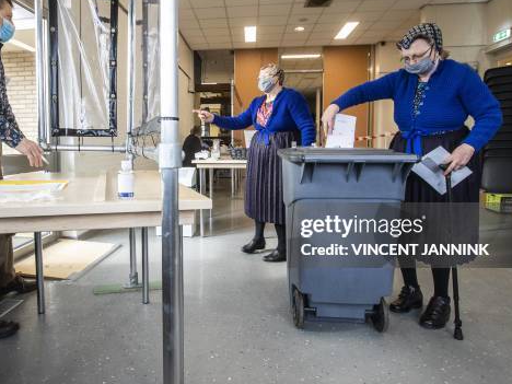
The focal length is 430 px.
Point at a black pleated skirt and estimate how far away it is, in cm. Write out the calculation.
Location: (437, 206)
Opposite edges: (440, 134), (446, 266)
Apparent span = √((446 - 440)² + (266 - 134)²) = 132 px
Physical span ≈ 76.6 cm
Distance = focal length · physical span / apparent span = 430 · 76.6 / 132 = 249.5 cm
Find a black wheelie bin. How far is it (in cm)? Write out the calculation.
Location: (341, 200)
Opposite edges: (335, 318), (346, 150)
Apparent span = √((346 - 335)² + (318 - 150)²) = 168 px
Physical span ≈ 91.8 cm
Distance = focal length · physical span / apparent span = 430 · 91.8 / 168 = 235.0 cm
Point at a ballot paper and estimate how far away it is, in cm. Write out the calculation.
Location: (437, 172)
Opposite edges: (418, 162), (462, 179)
Apparent span = √((462 - 418)² + (179 - 162)²) = 47 px
Physical span ≈ 26.2 cm
Distance = focal length · physical span / apparent span = 430 · 26.2 / 47 = 239.7 cm
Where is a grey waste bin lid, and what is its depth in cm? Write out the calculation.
Location: (345, 155)
Opposite edges: (278, 153), (417, 158)
Apparent span = √((417 - 278)² + (158 - 153)²) = 139 px
Physical span ≈ 71.7 cm
Distance = focal length · physical span / apparent span = 430 · 71.7 / 139 = 221.8 cm
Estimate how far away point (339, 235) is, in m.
2.317
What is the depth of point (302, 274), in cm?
236.6
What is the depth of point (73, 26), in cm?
311.4
